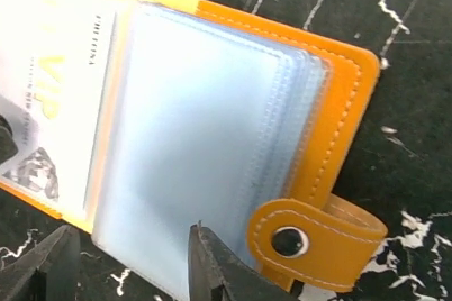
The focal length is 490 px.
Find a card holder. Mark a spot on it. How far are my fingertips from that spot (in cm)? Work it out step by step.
Where the fingertips would meet: pixel (130, 236), depth: about 14.9 cm
Card holder: pixel (180, 106), depth: about 15.4 cm
Forward = object depth - fingertip depth = 15.4 - 14.9 = 0.5 cm
Right of the fingertips: about 1.6 cm
Down from the fingertips: about -4.1 cm
Distance = sqrt(forward^2 + right^2 + down^2) = sqrt(0.5^2 + 1.6^2 + (-4.1)^2) = 4.4 cm
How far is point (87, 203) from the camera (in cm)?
19.7
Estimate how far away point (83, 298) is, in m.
0.229
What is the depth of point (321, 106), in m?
0.131
